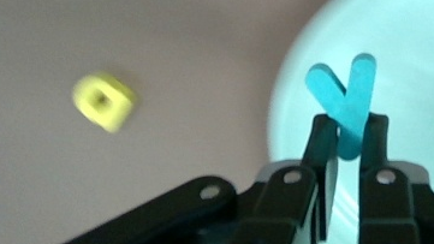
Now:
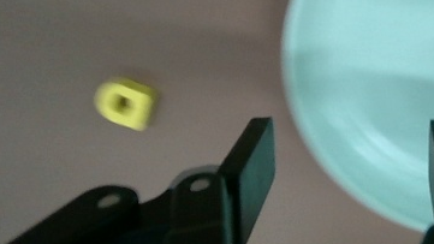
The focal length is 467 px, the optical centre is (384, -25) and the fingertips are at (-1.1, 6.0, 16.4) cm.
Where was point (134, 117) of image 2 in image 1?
[109, 116]
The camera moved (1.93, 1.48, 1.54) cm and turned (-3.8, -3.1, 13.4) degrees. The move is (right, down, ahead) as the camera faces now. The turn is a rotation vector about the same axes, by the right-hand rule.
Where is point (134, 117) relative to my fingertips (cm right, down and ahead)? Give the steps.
Same point in image 1: (109, 116)
Lens distortion: small
With the camera's turn undone = (109, 116) rotated by (3.8, 3.1, -13.4) degrees = (181, 133)
Shift in x = 181 - 134 = 47 px
Pixels from centre = 181 - 384 = -203 px
Depth = (focal length · move right - pixels from centre · move ahead) / shift = (467 · 1.93 - (-203) · 1.54) / 47 = (901.31 - (-312.62)) / 47 = 1213.93 / 47 = 25.8 cm
Right of the camera ≈ -14.0 cm
Down from the camera ≈ 7.9 cm
From the fingertips = (right, down, depth) - fingertips = (-14.0, 7.9, 25.8) - (-1.1, 6.0, 16.4) = (-12.9, 1.9, 9.4) cm
Between the fingers? no
